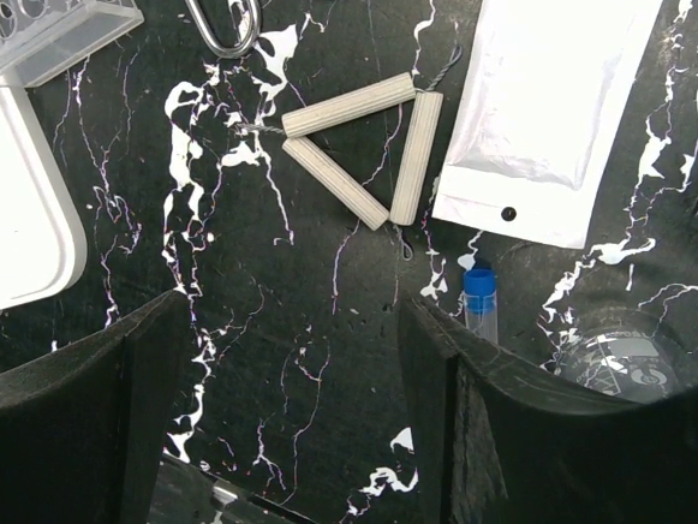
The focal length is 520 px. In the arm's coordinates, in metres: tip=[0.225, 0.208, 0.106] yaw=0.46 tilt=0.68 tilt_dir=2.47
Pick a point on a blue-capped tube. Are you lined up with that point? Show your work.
Blue-capped tube: pixel (483, 301)
Where the gripper would land if lowered straight down: (364, 228)
Error right in the image ≈ 0.053 m
Error up in the image ≈ -0.025 m
Image right, in the arm's axes = (cos(yaw), sin(yaw)) = (cos(0.46), sin(0.46)) = (0.896, 0.444)
Image up, in the arm's axes = (-sin(yaw), cos(yaw)) = (-0.444, 0.896)
Move = error right * image right + error up * image up = 0.053 * (0.896, 0.444) + (-0.025) * (-0.444, 0.896) = (0.059, 0.001) m
Target = tip + move = (0.225, 0.208) + (0.059, 0.001) = (0.284, 0.209) m
Length of the move = sqrt(0.059^2 + 0.001^2) = 0.059 m
Lined up (within 0.02 m)? 0.059 >= 0.02, so no
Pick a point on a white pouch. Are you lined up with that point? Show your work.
White pouch: pixel (552, 105)
Where the gripper would land if lowered straight down: (364, 228)
Error right in the image ≈ 0.071 m
Error up in the image ≈ 0.054 m
Image right, in the arm's axes = (cos(yaw), sin(yaw)) = (cos(0.46), sin(0.46)) = (0.896, 0.444)
Image up, in the arm's axes = (-sin(yaw), cos(yaw)) = (-0.444, 0.896)
Move = error right * image right + error up * image up = 0.071 * (0.896, 0.444) + 0.054 * (-0.444, 0.896) = (0.040, 0.080) m
Target = tip + move = (0.225, 0.208) + (0.040, 0.080) = (0.265, 0.288) m
Length of the move = sqrt(0.040^2 + 0.080^2) = 0.089 m
Lined up (within 0.02 m)? 0.089 >= 0.02, so no
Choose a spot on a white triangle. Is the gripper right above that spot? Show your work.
White triangle: pixel (365, 152)
Where the gripper would land if lowered straight down: (364, 228)
Error right in the image ≈ 0.000 m
Error up in the image ≈ 0.034 m
Image right, in the arm's axes = (cos(yaw), sin(yaw)) = (cos(0.46), sin(0.46)) = (0.896, 0.444)
Image up, in the arm's axes = (-sin(yaw), cos(yaw)) = (-0.444, 0.896)
Move = error right * image right + error up * image up = 0.000 * (0.896, 0.444) + 0.034 * (-0.444, 0.896) = (-0.015, 0.030) m
Target = tip + move = (0.225, 0.208) + (-0.015, 0.030) = (0.210, 0.238) m
Length of the move = sqrt((-0.015)^2 + 0.030^2) = 0.034 m
Lined up (within 0.02 m)? 0.034 >= 0.02, so no
